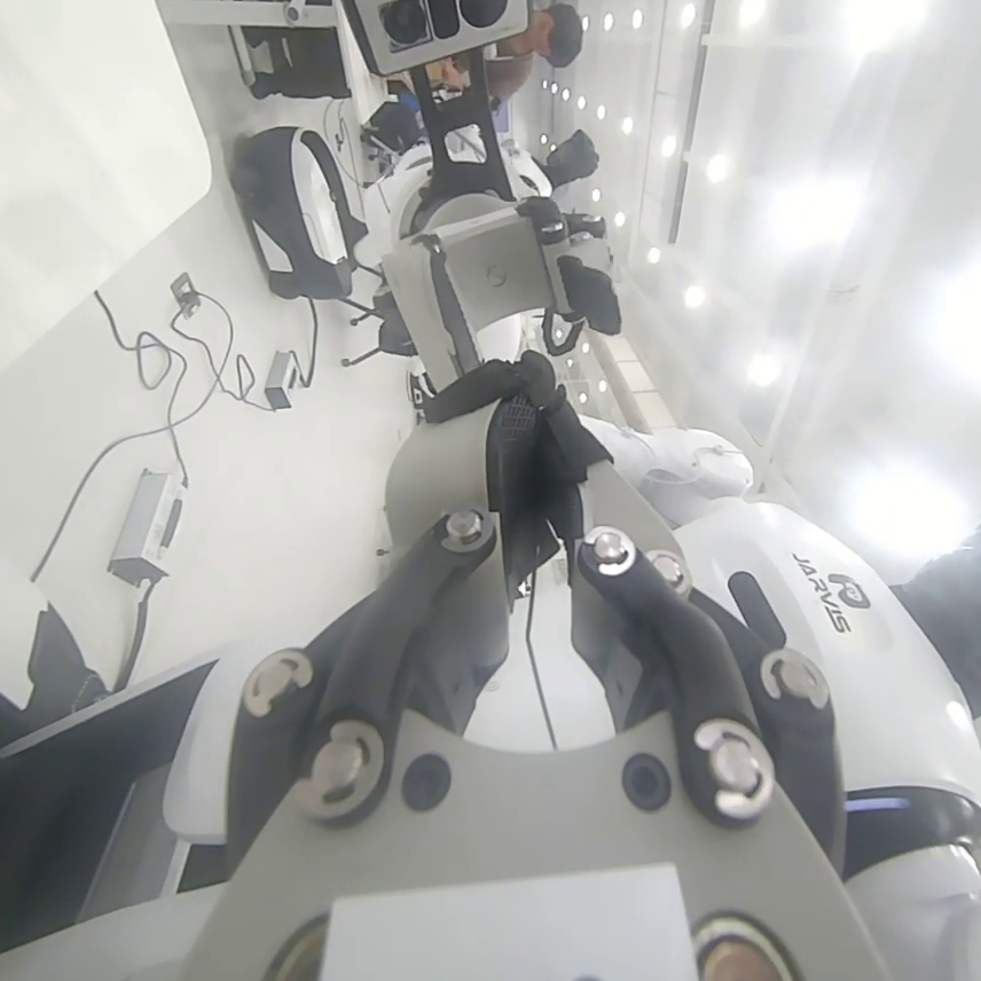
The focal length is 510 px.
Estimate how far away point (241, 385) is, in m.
1.99
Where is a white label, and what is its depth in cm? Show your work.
Pixel: (495, 946)
Endpoints: (322, 945), (691, 945)
Apparent size = 691 - 322 = 369 px
Actual size ≈ 3.6 cm
Depth = focal length · actual size / apparent size = 510 · 3.6 / 369 = 5.0 cm
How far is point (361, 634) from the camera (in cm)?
7.7
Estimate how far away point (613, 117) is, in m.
6.75
